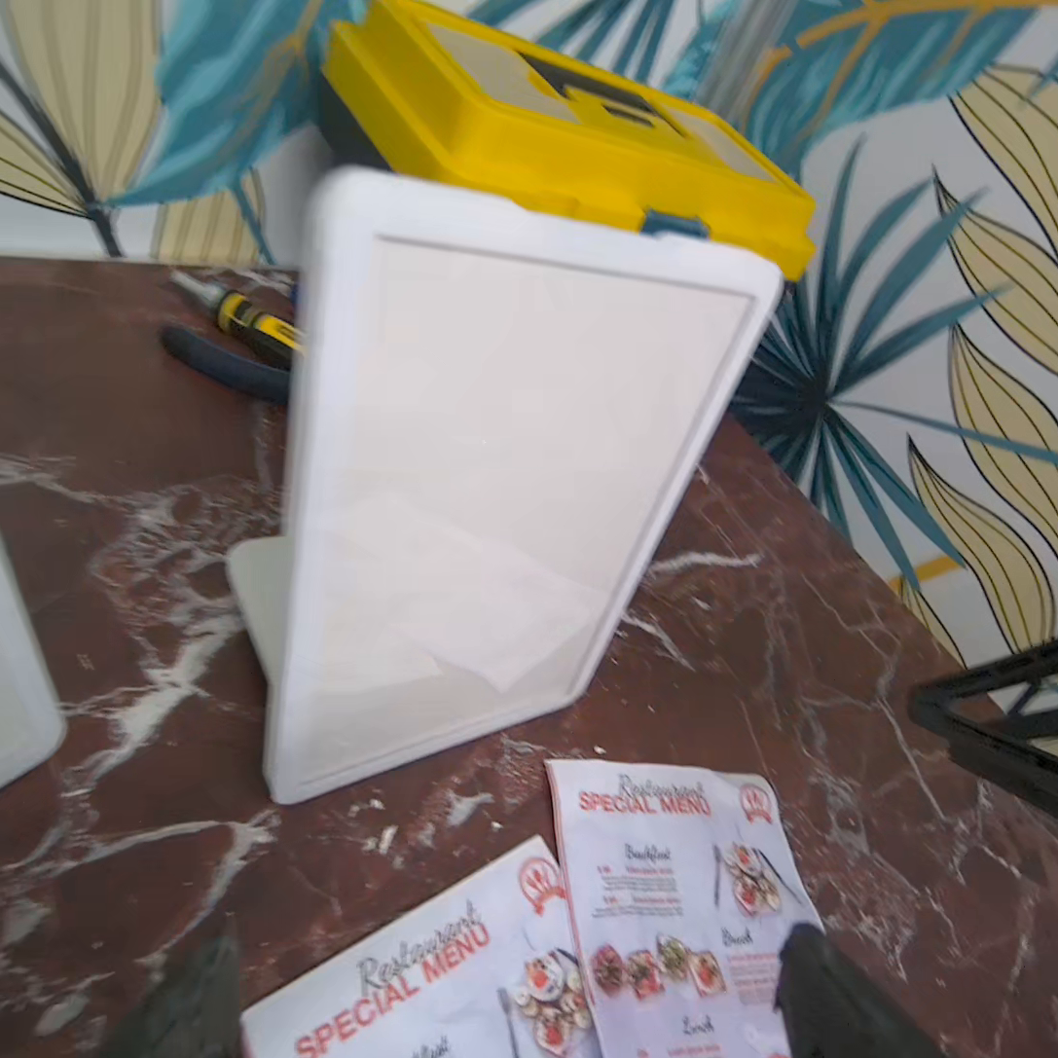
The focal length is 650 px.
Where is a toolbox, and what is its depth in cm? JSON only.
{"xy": [567, 132], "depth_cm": 35.7}
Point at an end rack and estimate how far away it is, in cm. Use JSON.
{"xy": [487, 484], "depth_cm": 21.8}
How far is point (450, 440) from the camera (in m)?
0.20
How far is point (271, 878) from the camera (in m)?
0.26
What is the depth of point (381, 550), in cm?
21.0
